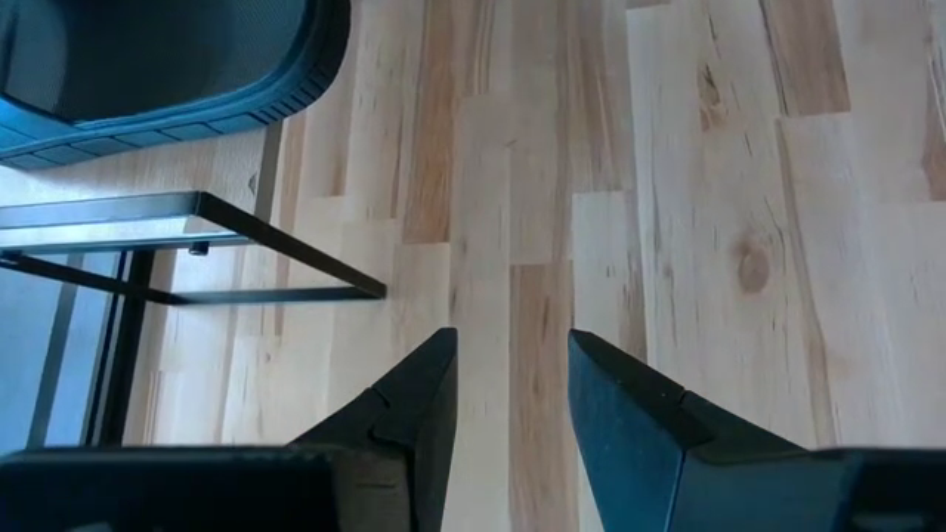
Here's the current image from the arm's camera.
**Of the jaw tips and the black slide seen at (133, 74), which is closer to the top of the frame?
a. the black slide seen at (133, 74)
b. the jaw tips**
a.

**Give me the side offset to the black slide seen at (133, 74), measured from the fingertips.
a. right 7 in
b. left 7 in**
b.

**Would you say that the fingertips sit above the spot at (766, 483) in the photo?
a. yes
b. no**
a.

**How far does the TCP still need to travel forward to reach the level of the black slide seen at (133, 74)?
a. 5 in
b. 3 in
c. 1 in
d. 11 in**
a.

